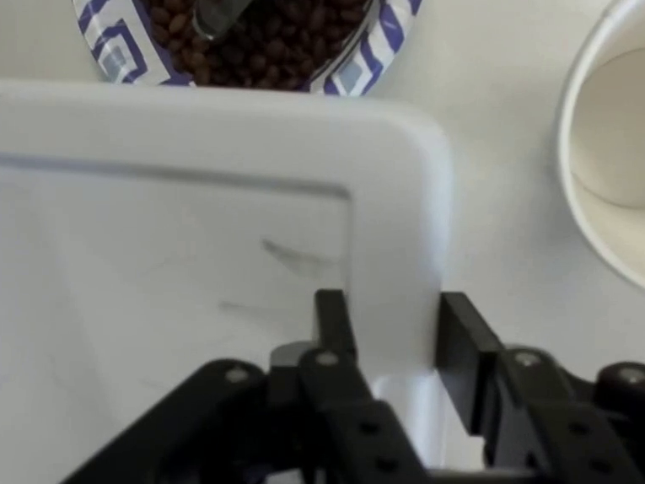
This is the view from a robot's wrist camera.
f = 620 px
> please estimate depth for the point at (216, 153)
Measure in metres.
0.164 m
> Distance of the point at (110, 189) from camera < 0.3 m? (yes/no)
Yes
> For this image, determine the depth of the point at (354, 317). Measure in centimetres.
16.5 cm
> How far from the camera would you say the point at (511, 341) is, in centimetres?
27.5 cm
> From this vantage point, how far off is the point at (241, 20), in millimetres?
259 mm
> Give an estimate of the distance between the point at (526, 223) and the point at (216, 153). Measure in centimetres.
15.3 cm
